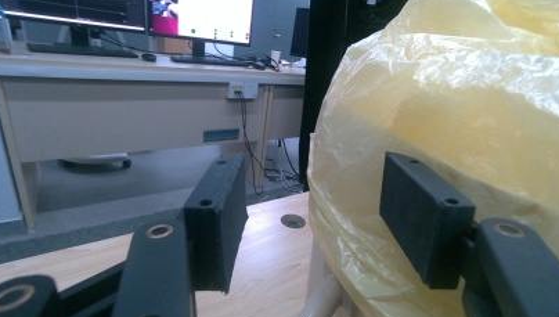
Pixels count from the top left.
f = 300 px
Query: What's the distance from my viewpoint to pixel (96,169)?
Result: Roughly 184.8 cm.
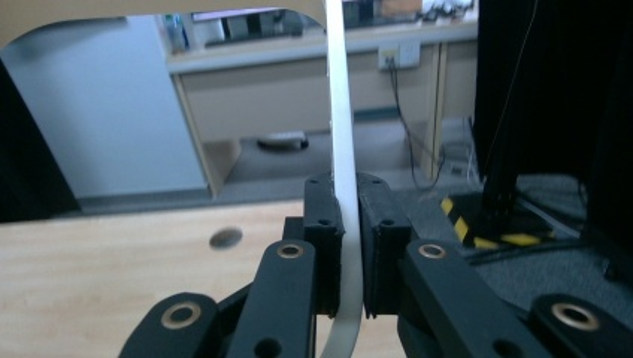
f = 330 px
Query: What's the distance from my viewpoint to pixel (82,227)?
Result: Roughly 54.4 cm.
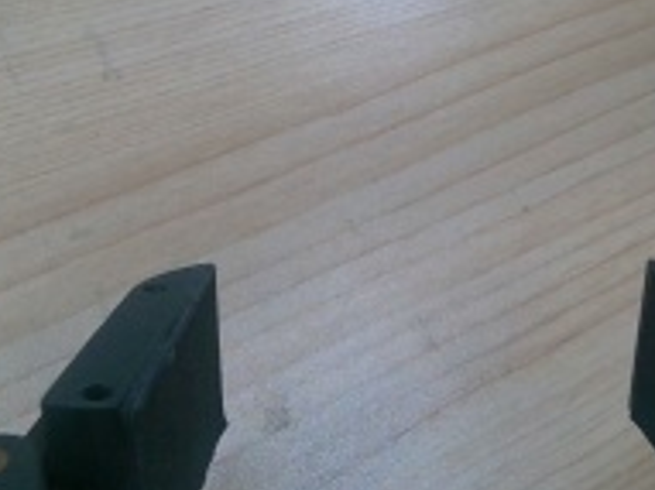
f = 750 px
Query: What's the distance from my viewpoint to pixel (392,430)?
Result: Roughly 14.2 cm.
